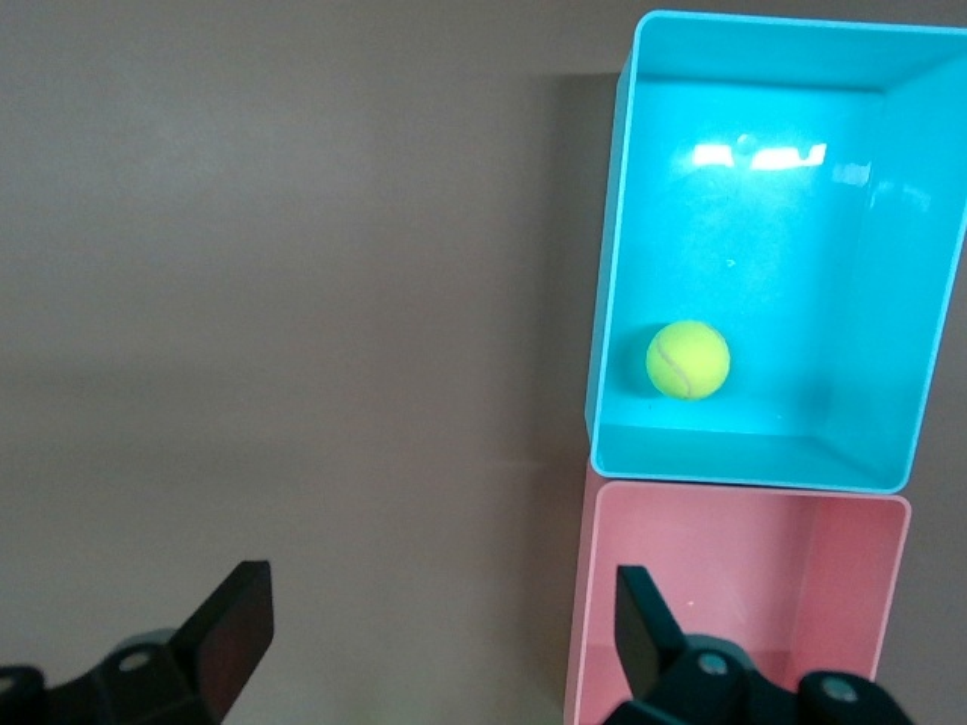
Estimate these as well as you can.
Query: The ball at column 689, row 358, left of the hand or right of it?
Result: right
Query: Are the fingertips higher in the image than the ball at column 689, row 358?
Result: no
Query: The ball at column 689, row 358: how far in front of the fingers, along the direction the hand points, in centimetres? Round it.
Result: approx. 30 centimeters
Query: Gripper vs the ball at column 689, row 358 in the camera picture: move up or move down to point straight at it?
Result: up
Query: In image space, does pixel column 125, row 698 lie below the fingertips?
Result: yes
